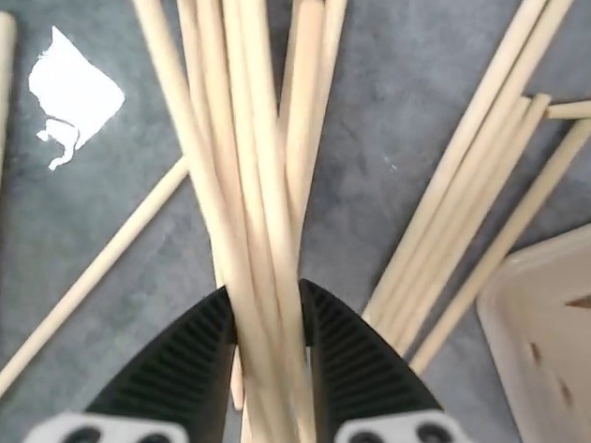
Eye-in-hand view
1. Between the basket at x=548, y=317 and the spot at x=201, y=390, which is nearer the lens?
The spot at x=201, y=390.
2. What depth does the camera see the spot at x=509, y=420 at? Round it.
7 inches.
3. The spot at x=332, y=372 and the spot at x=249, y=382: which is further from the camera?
The spot at x=249, y=382.
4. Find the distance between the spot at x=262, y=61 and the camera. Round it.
4 inches.
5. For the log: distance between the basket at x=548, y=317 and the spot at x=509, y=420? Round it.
3 inches.
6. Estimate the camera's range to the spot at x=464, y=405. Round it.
7 inches.
